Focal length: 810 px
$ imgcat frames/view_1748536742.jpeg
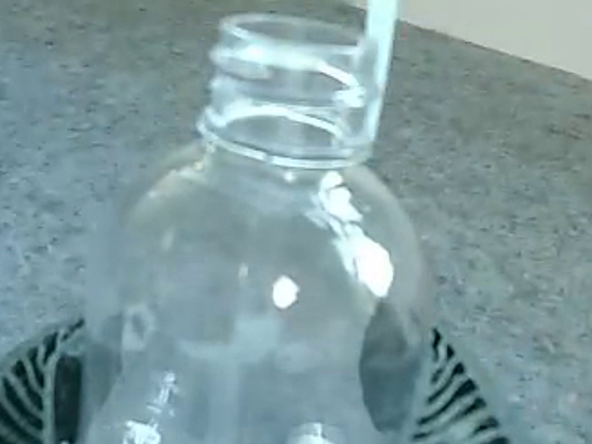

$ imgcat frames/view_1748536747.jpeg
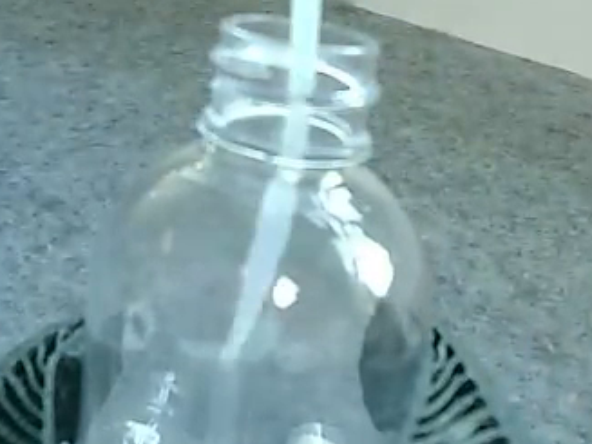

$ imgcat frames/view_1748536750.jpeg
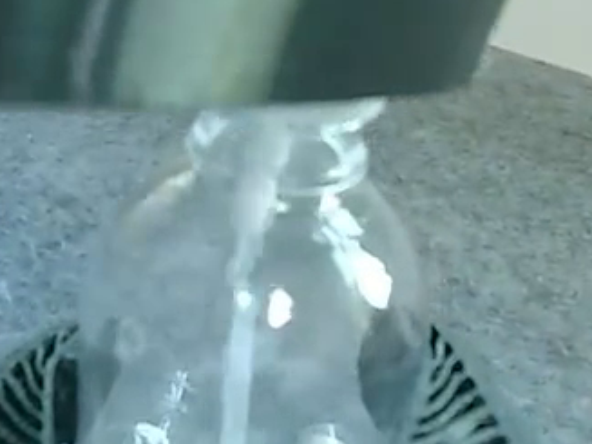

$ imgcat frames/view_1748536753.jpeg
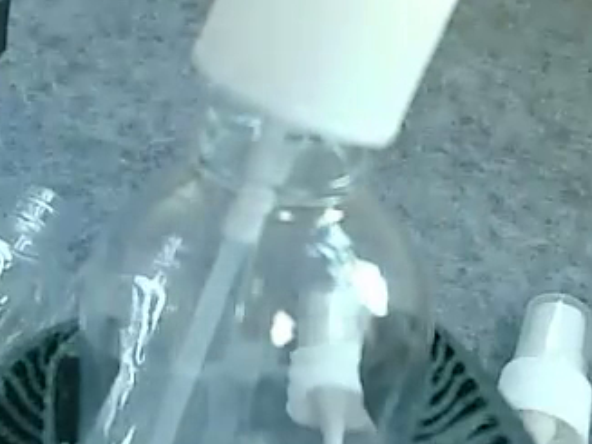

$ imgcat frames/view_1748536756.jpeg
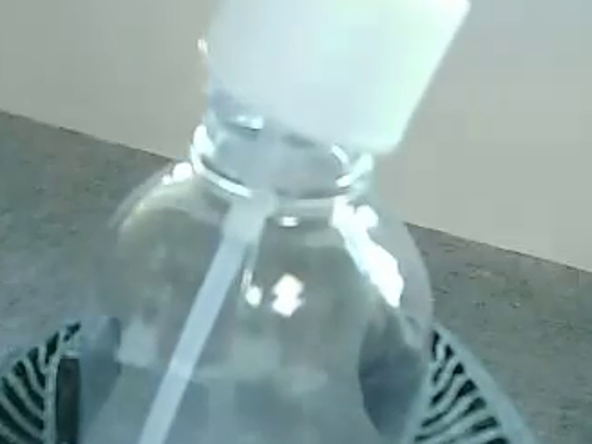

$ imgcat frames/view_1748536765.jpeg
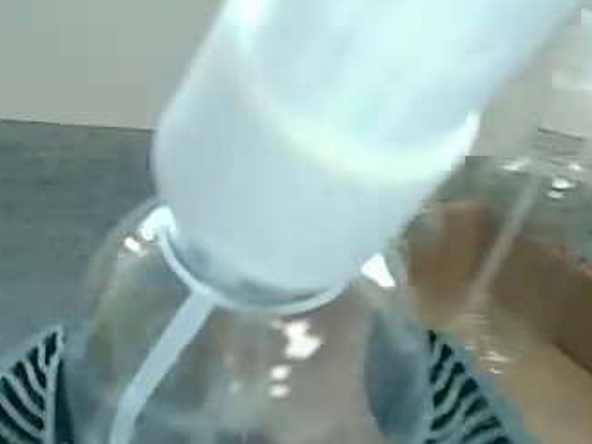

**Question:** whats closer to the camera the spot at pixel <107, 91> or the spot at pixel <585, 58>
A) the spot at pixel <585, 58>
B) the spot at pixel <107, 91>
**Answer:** A) the spot at pixel <585, 58>

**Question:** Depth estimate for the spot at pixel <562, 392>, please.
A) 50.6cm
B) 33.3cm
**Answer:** B) 33.3cm

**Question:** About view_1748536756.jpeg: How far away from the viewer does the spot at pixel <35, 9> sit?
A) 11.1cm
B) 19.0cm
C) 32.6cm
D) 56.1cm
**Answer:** D) 56.1cm

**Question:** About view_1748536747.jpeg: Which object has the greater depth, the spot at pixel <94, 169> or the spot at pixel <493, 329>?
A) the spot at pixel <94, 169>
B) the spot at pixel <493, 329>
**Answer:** A) the spot at pixel <94, 169>

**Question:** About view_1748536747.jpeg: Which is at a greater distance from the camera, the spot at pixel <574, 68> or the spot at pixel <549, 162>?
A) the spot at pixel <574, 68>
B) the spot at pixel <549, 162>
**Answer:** A) the spot at pixel <574, 68>

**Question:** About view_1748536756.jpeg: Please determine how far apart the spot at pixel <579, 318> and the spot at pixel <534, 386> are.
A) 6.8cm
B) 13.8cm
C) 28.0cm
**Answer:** A) 6.8cm

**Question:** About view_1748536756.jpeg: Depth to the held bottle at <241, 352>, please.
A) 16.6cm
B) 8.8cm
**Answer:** B) 8.8cm

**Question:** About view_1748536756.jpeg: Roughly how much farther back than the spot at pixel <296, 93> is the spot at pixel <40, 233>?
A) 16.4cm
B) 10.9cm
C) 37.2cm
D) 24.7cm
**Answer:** C) 37.2cm

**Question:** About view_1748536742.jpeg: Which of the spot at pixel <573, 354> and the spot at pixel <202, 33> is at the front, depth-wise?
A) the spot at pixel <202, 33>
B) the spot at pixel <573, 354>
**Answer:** B) the spot at pixel <573, 354>

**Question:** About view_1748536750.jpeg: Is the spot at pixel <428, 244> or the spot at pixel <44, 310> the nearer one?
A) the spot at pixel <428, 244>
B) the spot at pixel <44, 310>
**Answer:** B) the spot at pixel <44, 310>

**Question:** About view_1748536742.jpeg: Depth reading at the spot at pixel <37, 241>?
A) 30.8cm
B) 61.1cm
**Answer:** A) 30.8cm

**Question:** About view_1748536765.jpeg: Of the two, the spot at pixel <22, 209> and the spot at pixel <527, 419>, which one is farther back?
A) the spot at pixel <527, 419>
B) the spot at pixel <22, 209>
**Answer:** B) the spot at pixel <22, 209>

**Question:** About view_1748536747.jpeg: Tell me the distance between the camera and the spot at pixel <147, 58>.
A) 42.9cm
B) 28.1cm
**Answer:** A) 42.9cm

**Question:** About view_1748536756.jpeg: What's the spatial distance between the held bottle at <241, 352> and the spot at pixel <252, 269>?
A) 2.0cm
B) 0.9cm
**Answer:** B) 0.9cm

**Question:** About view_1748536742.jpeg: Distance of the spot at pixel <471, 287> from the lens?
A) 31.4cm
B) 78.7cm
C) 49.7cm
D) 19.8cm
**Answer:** A) 31.4cm

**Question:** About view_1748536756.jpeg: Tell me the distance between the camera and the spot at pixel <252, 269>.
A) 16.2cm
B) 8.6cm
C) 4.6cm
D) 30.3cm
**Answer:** B) 8.6cm

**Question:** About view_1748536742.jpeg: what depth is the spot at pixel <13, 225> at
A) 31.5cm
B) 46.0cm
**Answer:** A) 31.5cm

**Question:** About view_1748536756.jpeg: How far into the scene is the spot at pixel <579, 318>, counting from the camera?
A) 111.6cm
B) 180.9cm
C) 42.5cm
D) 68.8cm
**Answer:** C) 42.5cm

